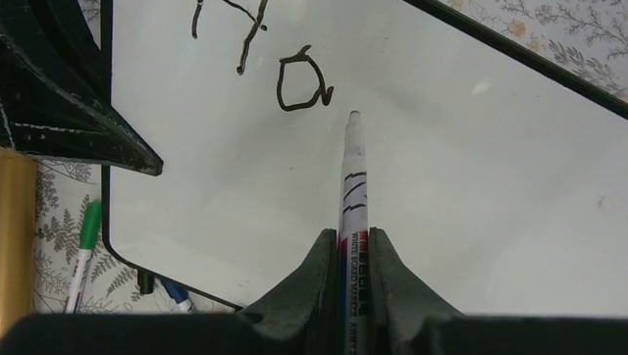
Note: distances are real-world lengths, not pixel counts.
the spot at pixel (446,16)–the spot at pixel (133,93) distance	6.9 inches
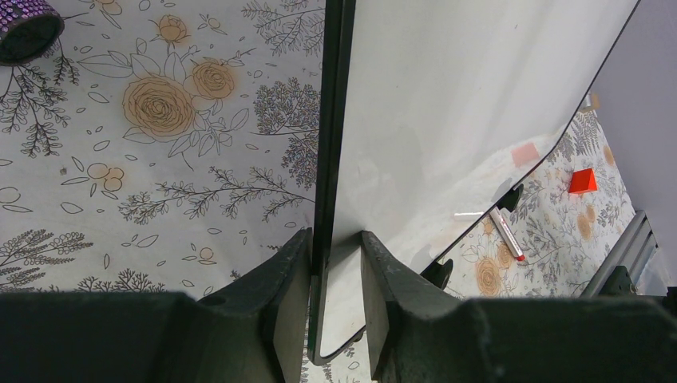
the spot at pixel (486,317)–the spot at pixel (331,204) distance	3.5 inches
